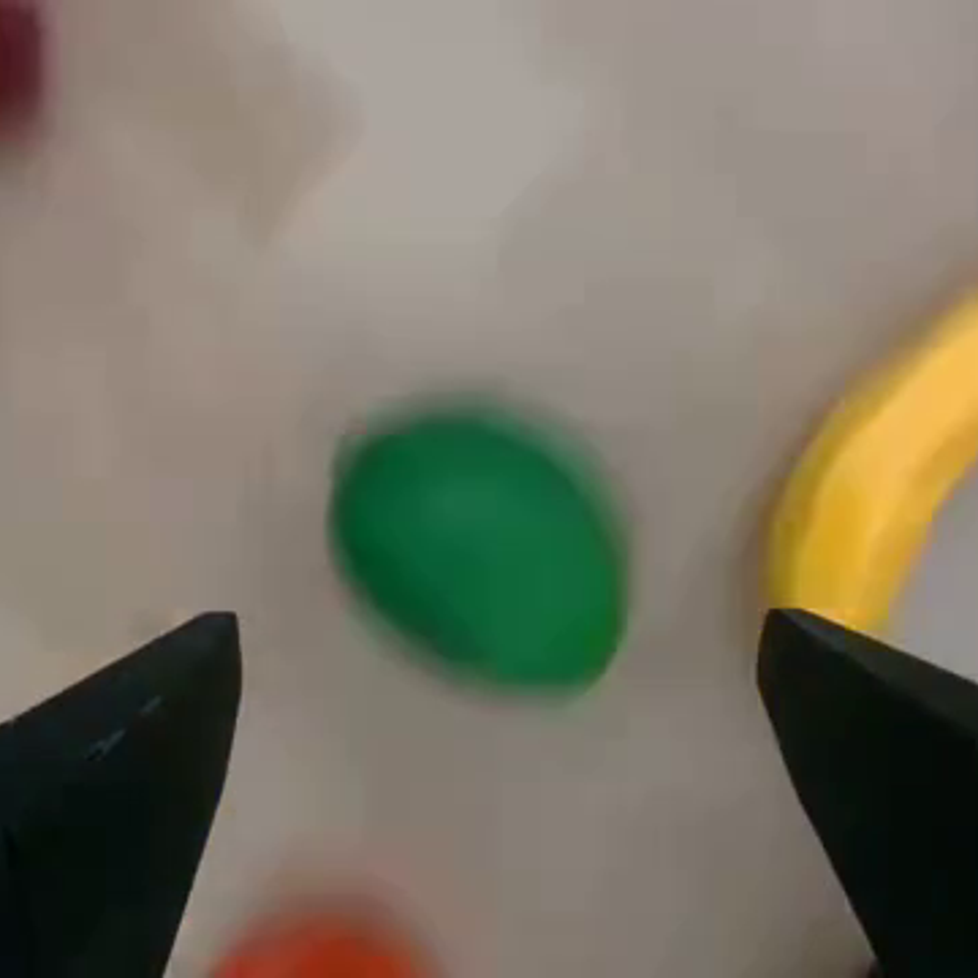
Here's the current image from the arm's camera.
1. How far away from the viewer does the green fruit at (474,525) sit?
Roughly 19.7 centimetres
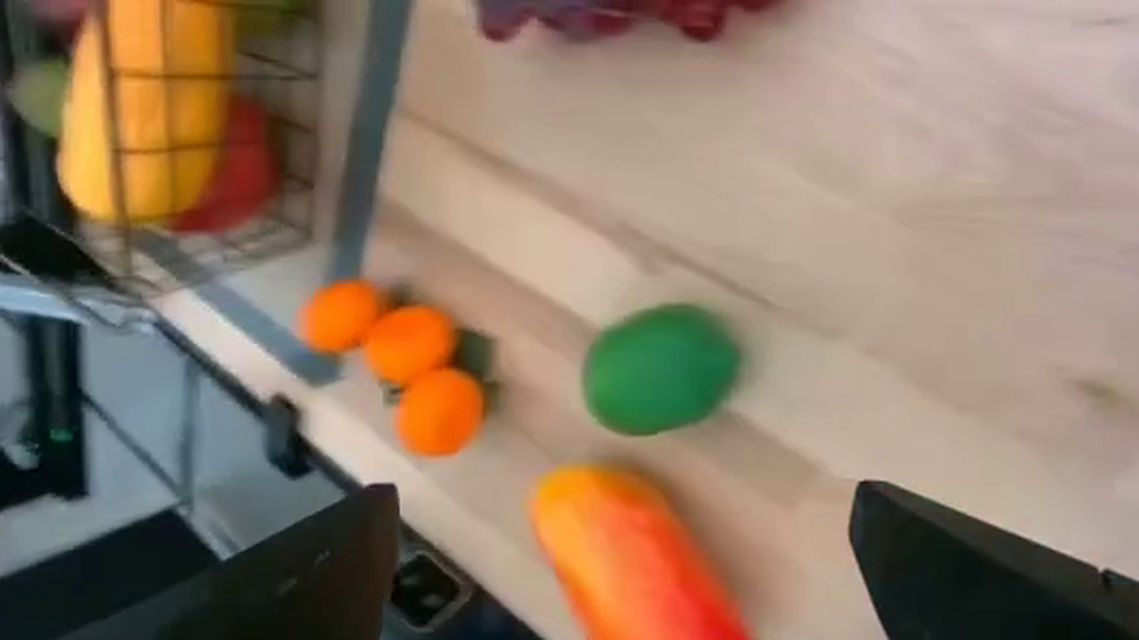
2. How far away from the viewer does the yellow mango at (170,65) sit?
Roughly 27.7 centimetres
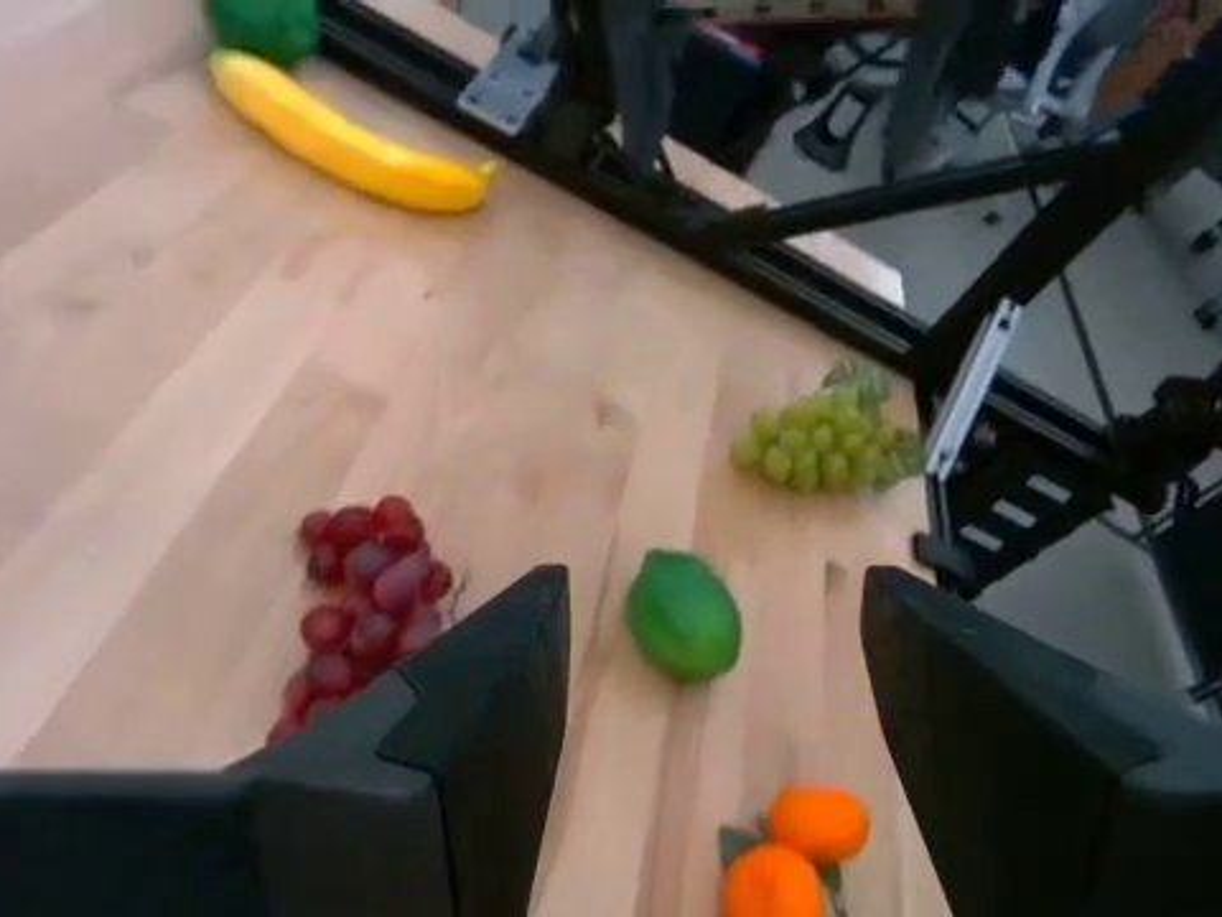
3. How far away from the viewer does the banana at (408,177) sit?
Roughly 52.6 centimetres
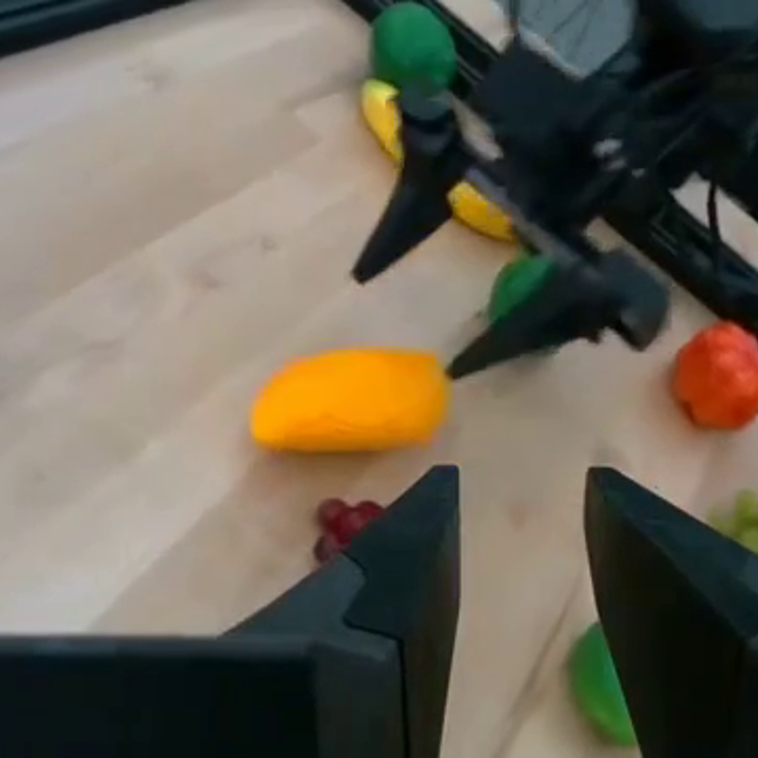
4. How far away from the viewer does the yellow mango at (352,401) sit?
Roughly 35.4 centimetres
